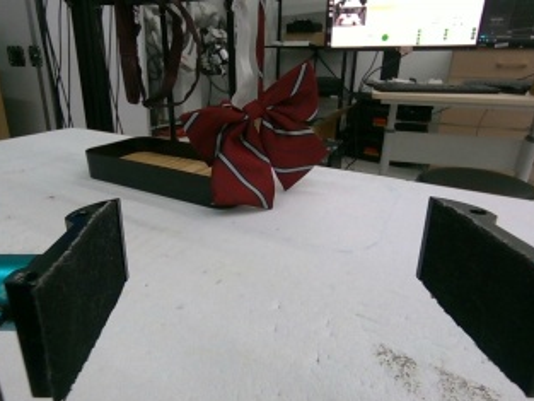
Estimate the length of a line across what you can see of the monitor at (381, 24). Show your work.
Physical size: about 57.9 cm
Opposite edges: (328, 24), (478, 24)
Size in pixels = 478 - 328 = 150 px
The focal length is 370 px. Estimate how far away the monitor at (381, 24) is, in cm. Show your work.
Distance = focal length * physical size / size in pixels = 370 * 57.9 / 150 = 142.8 cm
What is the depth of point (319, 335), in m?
0.190
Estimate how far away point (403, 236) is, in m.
0.293
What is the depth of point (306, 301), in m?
0.216
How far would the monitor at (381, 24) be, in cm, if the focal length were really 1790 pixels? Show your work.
Distance = focal length * physical size / size in pixels = 1790 * 57.9 / 150 = 690.9 cm
